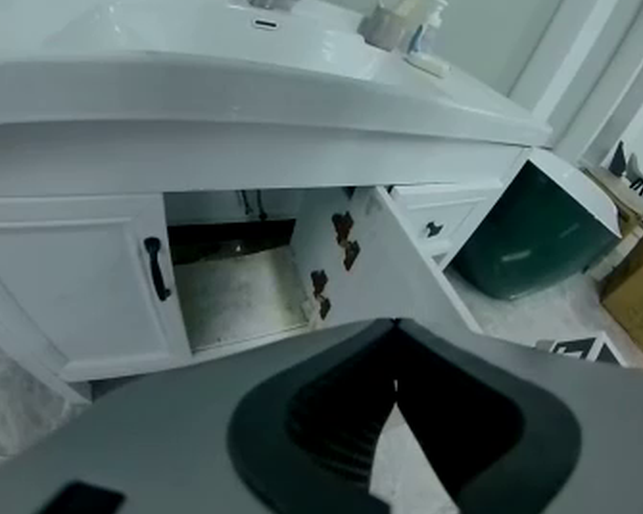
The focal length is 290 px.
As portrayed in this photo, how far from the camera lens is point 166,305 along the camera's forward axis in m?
0.448

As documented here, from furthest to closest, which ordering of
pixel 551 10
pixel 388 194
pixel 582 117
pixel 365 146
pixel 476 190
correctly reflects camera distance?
pixel 582 117, pixel 551 10, pixel 476 190, pixel 388 194, pixel 365 146

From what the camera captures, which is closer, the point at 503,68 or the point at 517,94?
the point at 503,68

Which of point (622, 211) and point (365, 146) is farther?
point (622, 211)

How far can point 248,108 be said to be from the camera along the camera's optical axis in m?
0.216

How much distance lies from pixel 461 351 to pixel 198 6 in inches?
25.66

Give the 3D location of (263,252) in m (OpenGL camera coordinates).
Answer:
(-0.158, 0.011, -0.818)

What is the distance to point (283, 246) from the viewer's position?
2.760 ft

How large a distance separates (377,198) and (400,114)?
0.150 meters

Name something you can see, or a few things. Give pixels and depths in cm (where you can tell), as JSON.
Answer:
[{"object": "white sink", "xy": [152, 46]}, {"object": "green bin", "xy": [528, 231], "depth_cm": 79.6}, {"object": "cabinet door", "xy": [381, 269], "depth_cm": 43.0}]

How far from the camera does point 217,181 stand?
0.297 metres

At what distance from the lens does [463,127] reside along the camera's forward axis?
1.086 feet

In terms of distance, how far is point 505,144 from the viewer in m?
0.414

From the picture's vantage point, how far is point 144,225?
31.5 centimetres

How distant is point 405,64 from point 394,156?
1.220 feet

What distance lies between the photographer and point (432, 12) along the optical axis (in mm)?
514

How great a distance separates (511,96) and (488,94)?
1023mm

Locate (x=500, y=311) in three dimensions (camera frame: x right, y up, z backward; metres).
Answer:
(0.765, -0.278, -1.147)
